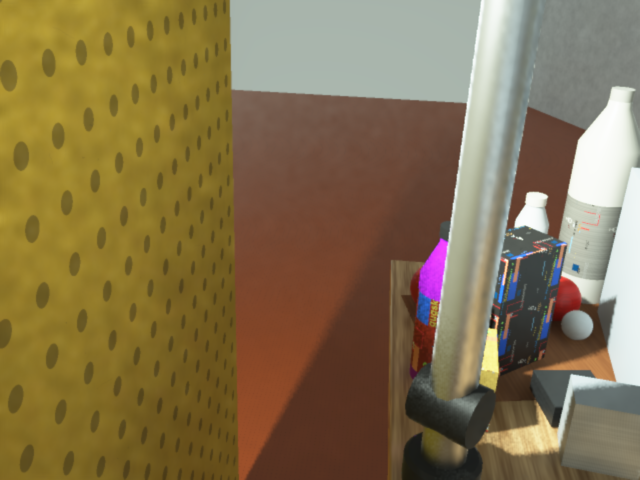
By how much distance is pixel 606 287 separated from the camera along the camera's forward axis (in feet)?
3.02

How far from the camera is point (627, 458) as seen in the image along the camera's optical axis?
25.30 inches

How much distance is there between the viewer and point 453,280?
1.762 feet

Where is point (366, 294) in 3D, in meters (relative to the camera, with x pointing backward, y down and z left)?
(-2.250, 0.188, -0.160)

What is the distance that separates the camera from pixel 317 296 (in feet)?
7.30

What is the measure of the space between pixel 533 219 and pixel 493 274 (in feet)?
1.60

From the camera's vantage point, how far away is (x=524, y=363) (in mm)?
819

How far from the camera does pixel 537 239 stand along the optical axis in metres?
0.78

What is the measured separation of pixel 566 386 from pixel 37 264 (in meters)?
0.57

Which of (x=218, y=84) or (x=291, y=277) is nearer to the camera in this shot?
(x=218, y=84)

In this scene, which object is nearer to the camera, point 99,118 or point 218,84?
point 99,118

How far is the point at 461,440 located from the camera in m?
0.57

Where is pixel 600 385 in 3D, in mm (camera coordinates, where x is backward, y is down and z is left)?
(-662, 147, -284)

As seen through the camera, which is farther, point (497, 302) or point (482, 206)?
point (497, 302)

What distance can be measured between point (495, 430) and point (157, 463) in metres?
0.40

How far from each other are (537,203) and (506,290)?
28.4cm

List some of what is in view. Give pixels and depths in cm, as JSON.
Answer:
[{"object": "bottle", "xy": [599, 193], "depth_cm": 91.1}]

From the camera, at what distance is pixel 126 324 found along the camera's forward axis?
64.7 centimetres
